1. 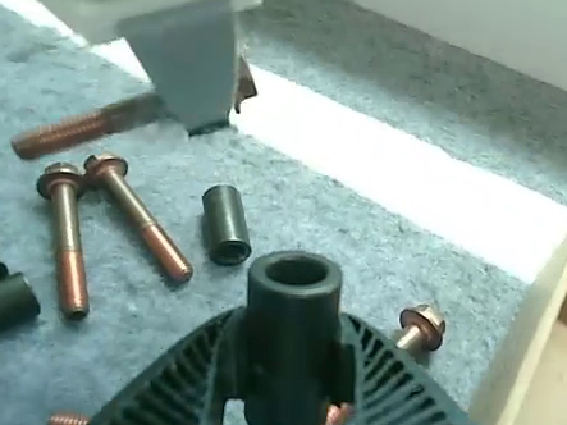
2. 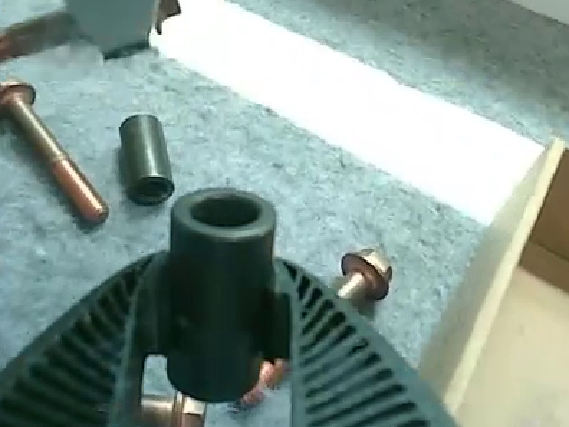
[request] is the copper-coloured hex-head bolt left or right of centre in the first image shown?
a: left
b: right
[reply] a: left
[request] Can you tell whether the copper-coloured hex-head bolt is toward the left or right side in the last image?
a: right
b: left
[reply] b: left
